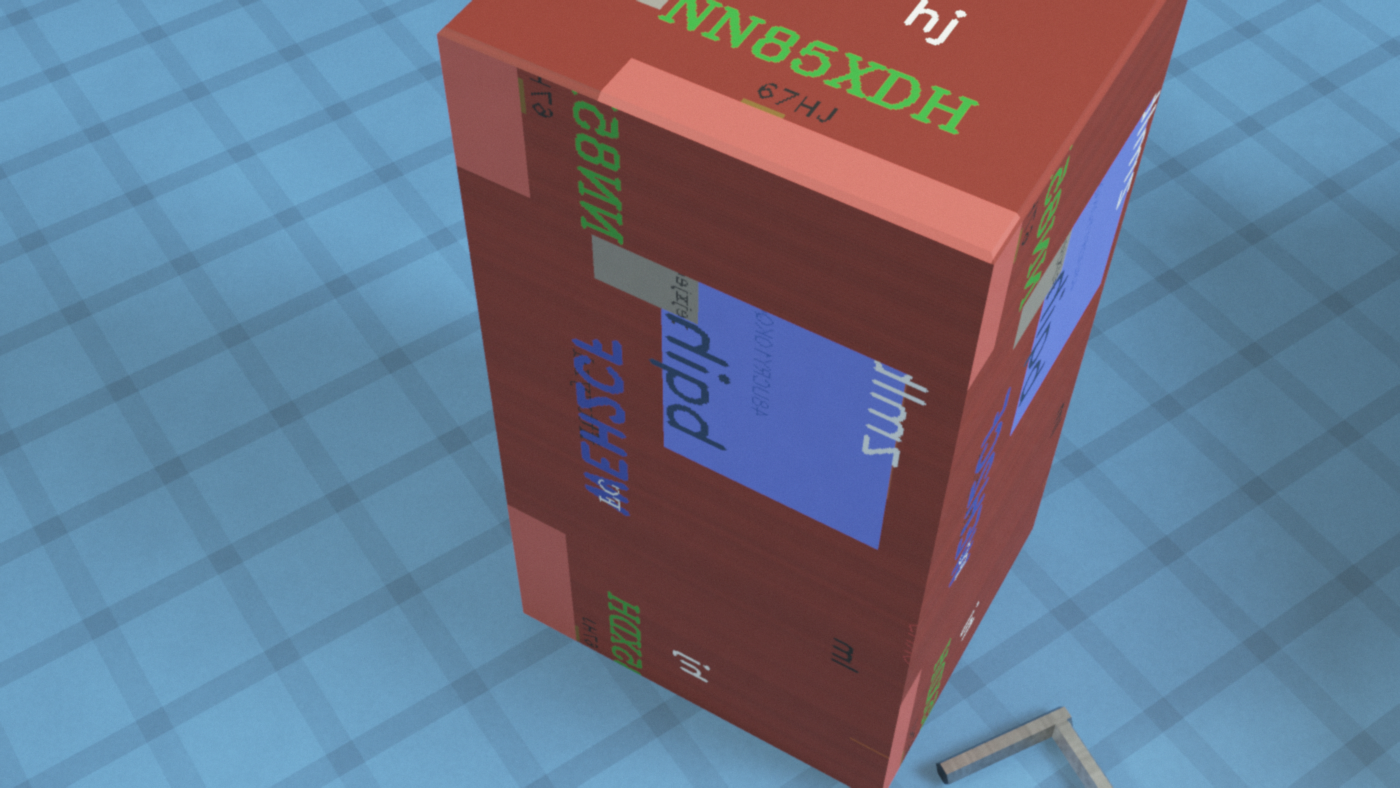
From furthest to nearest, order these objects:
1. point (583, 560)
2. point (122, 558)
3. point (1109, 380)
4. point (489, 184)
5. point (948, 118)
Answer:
point (1109, 380)
point (122, 558)
point (583, 560)
point (489, 184)
point (948, 118)

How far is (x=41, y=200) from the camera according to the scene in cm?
35.9

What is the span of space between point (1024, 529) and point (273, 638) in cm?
13.3

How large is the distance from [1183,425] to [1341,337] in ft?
0.138

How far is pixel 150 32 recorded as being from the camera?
392 millimetres

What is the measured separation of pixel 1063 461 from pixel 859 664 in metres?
0.090

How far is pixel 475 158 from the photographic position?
0.207m

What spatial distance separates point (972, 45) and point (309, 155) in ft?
0.692

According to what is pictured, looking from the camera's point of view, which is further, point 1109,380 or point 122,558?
point 1109,380

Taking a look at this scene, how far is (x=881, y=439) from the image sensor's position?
20.4 cm

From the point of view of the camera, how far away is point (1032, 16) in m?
0.195

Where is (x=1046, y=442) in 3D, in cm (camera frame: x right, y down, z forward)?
(5.6, 0.8, 27.2)

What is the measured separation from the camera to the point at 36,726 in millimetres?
283

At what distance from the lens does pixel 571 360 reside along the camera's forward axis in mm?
228

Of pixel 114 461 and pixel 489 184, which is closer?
pixel 489 184

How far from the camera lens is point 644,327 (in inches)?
8.41

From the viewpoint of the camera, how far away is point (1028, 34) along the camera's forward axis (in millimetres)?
193

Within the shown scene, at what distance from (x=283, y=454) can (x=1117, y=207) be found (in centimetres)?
16.5

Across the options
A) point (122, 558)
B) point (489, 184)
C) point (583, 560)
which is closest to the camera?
point (489, 184)

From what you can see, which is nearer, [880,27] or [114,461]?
[880,27]

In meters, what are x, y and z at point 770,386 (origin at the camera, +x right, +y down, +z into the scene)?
(0.009, -0.001, 0.208)

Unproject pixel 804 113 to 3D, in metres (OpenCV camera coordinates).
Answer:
(0.011, -0.031, 0.185)

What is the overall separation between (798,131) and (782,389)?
0.122 ft
